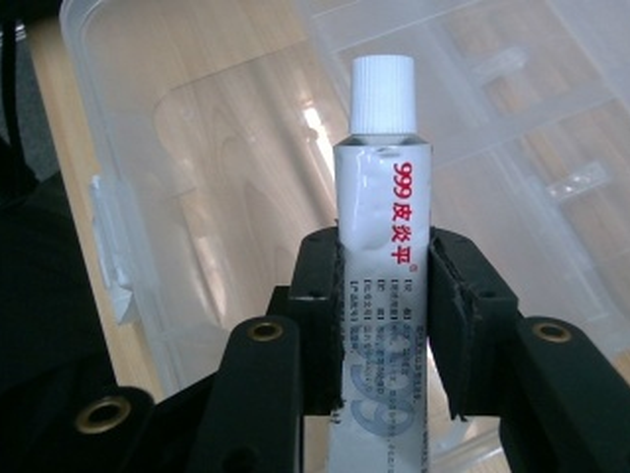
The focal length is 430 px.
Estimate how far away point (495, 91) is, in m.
0.342
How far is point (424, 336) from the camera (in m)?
0.097
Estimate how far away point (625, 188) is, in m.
0.314
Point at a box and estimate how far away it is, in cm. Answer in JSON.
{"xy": [593, 97], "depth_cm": 33.9}
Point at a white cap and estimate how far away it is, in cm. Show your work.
Location: (380, 73)
Endpoints: (382, 56), (382, 133)
Size in pixels = 133 - 56 = 77 px
Actual size: about 1.6 cm
Depth = focal length * actual size / size in pixels = 430 * 1.6 / 77 = 8.9 cm
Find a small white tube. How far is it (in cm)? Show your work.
Location: (380, 156)
Endpoints: (344, 263), (425, 264)
Size in pixels = sqrt((425 - 344)^2 + (264 - 263)^2) = 81 px
Actual size: about 1.8 cm
Depth = focal length * actual size / size in pixels = 430 * 1.8 / 81 = 9.6 cm
